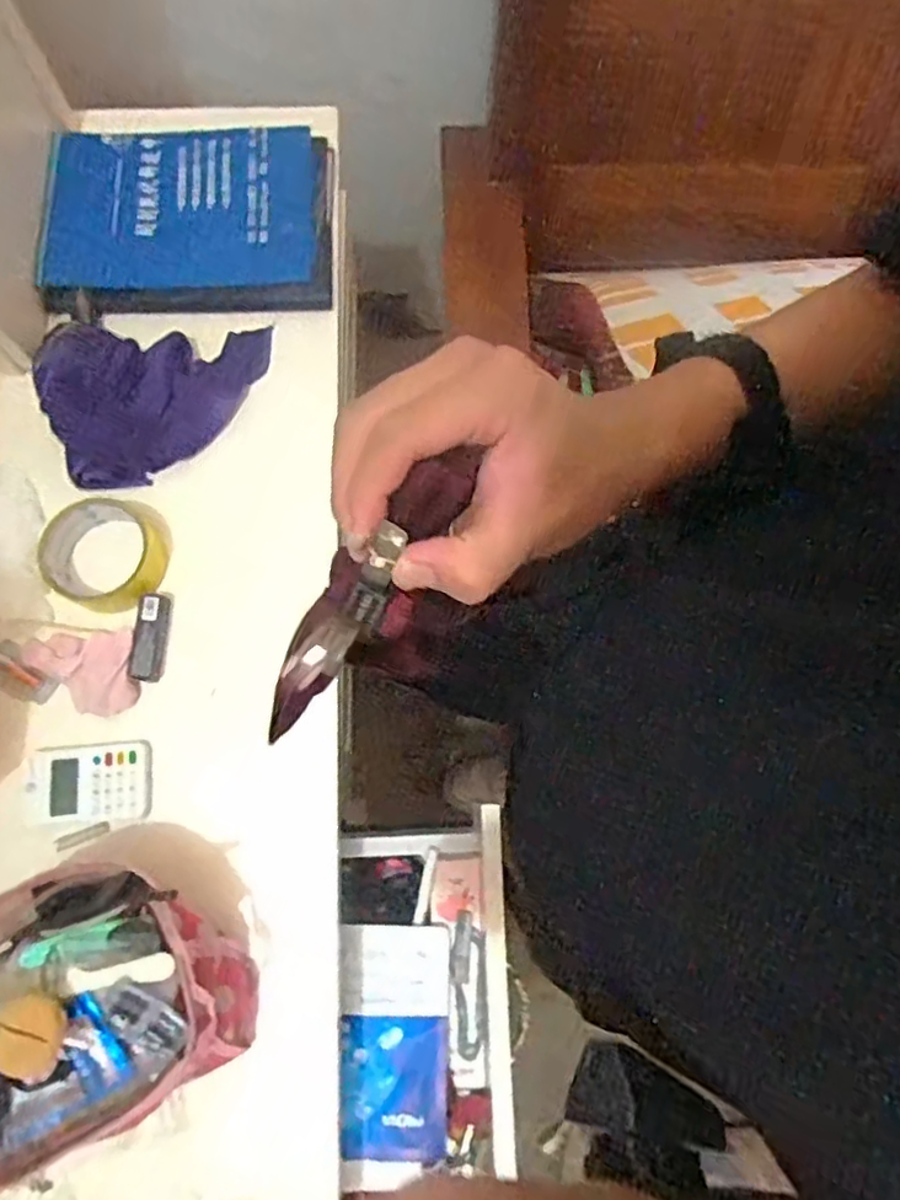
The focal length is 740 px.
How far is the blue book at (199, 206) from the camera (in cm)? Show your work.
Edge pixels: (42, 223), (329, 217)
Actual span ≈ 25.7 cm
Span in pixels = sqrt((329 - 42)^2 + (223 - 217)^2) = 287 px
Depth = focal length * actual span / span in pixels = 740 * 25.7 / 287 = 66.3 cm
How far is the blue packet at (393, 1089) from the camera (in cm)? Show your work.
Edge pixels: (393, 1017), (393, 1162)
Actual span ≈ 11.5 cm
Span in pixels = 1162 - 1017 = 145 px
Depth = focal length * actual span / span in pixels = 740 * 11.5 / 145 = 58.7 cm
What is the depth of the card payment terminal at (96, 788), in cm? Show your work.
Edge pixels: (25, 789), (152, 780)
Actual span ≈ 9.6 cm
Span in pixels = sqrt((152 - 25)^2 + (789 - 780)^2) = 127 px
Depth = focal length * actual span / span in pixels = 740 * 9.6 / 127 = 55.9 cm
